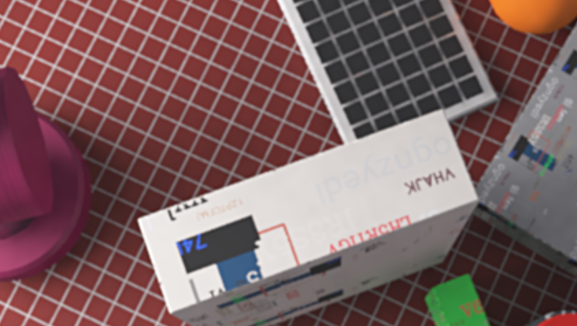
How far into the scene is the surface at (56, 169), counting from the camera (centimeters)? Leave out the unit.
96.6
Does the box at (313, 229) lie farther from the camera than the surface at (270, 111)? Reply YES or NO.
NO
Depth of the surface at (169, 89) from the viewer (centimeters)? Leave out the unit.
101.1
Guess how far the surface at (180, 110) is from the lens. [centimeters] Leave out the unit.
100.7
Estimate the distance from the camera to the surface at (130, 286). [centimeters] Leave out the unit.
97.9
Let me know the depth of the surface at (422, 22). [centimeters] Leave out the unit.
99.8
